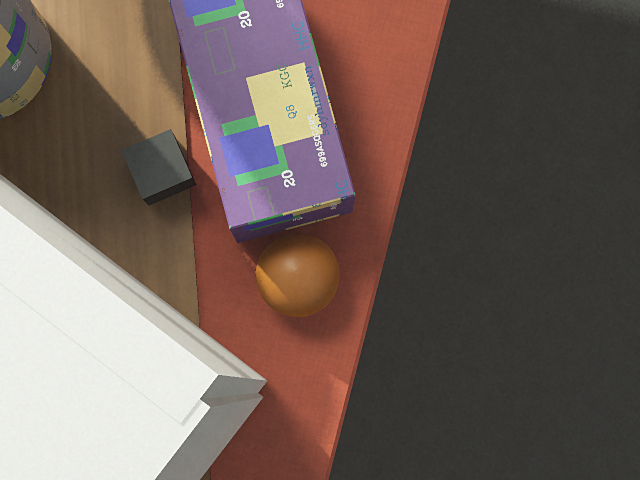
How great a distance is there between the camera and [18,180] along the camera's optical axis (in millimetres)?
763

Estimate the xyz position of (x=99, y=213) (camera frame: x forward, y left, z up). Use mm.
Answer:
(761, 115, 14)

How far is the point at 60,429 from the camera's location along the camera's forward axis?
0.376m

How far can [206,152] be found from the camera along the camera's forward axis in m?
0.767

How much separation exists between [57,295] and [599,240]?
1.325 meters

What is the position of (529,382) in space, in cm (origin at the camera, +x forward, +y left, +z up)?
(163.0, -23.5, -16.0)

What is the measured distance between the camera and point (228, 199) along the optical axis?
695 mm

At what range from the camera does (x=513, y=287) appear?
1.641 m

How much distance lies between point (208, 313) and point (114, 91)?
0.127 metres

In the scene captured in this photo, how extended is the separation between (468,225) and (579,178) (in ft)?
0.452

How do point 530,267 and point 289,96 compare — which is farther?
point 530,267

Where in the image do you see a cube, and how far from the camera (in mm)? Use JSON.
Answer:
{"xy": [158, 167], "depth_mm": 736}

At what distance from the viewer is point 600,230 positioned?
1.648 meters

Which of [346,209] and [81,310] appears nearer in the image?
[81,310]

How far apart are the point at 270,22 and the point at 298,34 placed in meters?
0.015

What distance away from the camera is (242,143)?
69.8cm

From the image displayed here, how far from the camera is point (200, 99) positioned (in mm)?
700

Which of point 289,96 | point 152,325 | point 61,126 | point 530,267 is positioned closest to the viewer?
point 152,325
